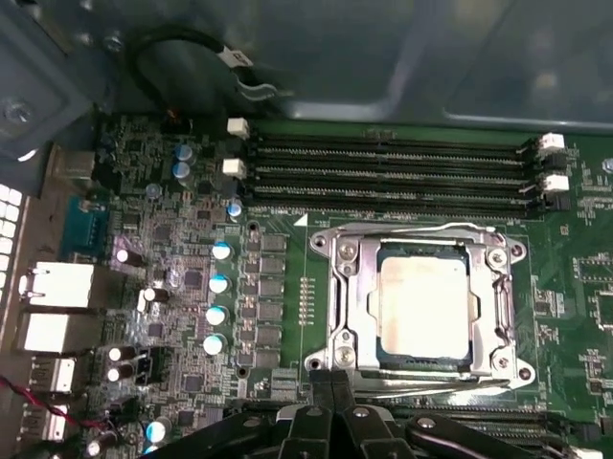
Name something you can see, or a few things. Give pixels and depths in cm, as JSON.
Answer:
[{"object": "metal-framed socket", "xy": [341, 316], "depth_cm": 16.8}, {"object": "cpu", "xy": [424, 305], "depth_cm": 16.7}]

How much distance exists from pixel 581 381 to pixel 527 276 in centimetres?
5.1

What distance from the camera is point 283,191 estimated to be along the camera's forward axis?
7.26 inches

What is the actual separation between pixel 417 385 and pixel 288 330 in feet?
0.201

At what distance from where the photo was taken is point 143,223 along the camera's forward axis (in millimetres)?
181

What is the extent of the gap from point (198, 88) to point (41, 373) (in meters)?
0.137

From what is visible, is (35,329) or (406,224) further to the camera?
(406,224)

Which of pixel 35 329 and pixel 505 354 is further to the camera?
pixel 505 354

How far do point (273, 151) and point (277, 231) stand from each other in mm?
40

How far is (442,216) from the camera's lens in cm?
18.2

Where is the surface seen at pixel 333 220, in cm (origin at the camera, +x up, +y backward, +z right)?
(0.6, -18.3, 1.4)

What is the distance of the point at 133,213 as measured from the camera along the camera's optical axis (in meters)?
0.182

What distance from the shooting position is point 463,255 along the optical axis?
0.570 feet

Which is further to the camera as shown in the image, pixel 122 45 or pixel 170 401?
pixel 170 401

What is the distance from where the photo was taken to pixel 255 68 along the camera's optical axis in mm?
160

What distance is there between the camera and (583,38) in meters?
0.134

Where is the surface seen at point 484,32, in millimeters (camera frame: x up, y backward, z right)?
(71, -133, 63)

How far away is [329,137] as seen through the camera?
0.624 feet
